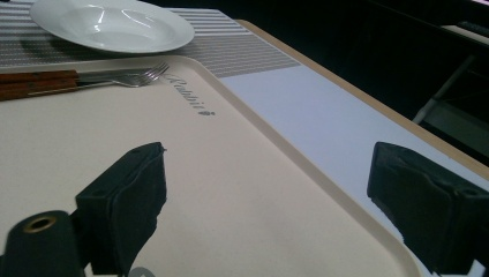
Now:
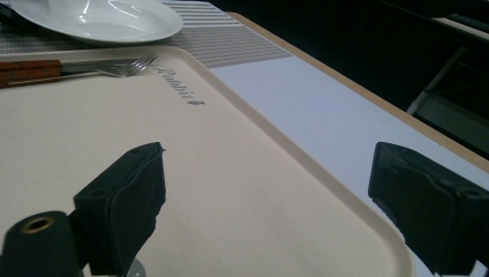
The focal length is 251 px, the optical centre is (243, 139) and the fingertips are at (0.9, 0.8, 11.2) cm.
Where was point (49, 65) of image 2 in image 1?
[66, 75]
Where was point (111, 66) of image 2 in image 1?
[125, 76]
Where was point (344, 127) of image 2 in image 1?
[350, 137]
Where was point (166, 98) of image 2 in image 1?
[177, 108]
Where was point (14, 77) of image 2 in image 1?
[33, 88]
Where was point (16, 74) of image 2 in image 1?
[36, 85]
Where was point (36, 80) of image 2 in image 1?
[53, 90]
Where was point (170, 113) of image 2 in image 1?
[181, 123]
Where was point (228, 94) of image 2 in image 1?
[238, 104]
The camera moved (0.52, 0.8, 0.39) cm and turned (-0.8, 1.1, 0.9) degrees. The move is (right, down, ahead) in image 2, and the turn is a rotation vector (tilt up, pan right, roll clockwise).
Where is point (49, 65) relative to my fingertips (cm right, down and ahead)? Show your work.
Match in image 1: (66, 75)
Lens distortion: small
Without the rotation = (66, 75) rotated by (0.8, -1.1, -0.9) degrees = (57, 73)
Parallax in x = 57 - 49 = 8 px, too small to triangulate
Depth ≈ 25.7 cm
Right of the camera ≈ -20.1 cm
Down from the camera ≈ -7.7 cm
Offset = (right, down, depth) - fingertips = (-20.1, -7.7, 25.7) - (0.9, 0.8, 11.2) = (-21.0, -8.5, 14.5) cm
Between the fingers? no
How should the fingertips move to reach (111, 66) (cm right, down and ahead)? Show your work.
Match in image 1: (125, 76)
Lens distortion: small
Without the rotation = (125, 76) rotated by (0.8, -1.1, -0.9) degrees = (118, 74)
Parallax in y = 74 - 66 = 8 px, too small to triangulate
Depth ≈ 29.8 cm
Right of the camera = (x - centre x) * depth / focal length = (111 - 243) * 29.8 / 251 = -15.7 cm
Down from the camera = (y - centre y) * depth / focal length = (66 - 139) * 29.8 / 251 = -8.7 cm
Offset = (right, down, depth) - fingertips = (-15.7, -8.7, 29.8) - (0.9, 0.8, 11.2) = (-16.6, -9.5, 18.6) cm
Between the fingers? no
